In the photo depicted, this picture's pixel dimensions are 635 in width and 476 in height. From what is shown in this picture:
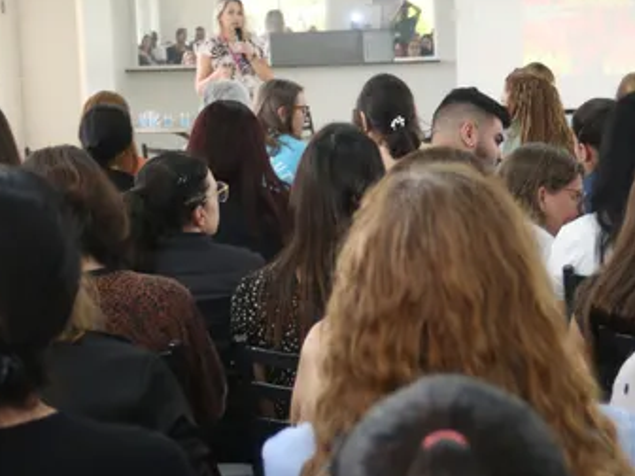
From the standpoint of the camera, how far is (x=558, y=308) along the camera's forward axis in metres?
1.72

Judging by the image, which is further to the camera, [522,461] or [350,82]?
[350,82]

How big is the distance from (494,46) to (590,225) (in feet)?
23.3

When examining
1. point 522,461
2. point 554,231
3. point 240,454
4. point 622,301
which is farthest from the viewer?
point 554,231

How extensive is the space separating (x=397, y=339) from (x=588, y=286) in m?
1.14

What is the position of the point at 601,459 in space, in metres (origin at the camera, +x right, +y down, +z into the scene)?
(0.32, 0.25, 1.61)

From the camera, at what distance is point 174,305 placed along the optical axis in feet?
8.63

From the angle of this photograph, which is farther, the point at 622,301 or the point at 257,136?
the point at 257,136

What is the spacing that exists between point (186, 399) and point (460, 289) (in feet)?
2.80

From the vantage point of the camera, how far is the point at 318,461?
1.66m

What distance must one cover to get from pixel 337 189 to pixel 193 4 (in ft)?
27.7

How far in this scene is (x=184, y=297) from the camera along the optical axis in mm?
2655

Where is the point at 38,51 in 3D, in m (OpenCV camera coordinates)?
(-2.31, -1.57, 12.69)

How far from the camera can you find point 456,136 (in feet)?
14.8

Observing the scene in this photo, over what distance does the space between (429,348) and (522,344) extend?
4.2 inches

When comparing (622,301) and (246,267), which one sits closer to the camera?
(622,301)

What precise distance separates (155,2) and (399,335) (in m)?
9.71

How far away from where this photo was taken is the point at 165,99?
10879 mm

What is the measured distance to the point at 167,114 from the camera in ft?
35.6

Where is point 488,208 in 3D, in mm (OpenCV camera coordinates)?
(202, -35, 1696)

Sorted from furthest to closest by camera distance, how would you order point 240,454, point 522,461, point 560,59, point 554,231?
point 560,59 > point 554,231 > point 240,454 > point 522,461

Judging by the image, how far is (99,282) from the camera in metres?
2.65

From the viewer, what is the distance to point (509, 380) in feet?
5.36
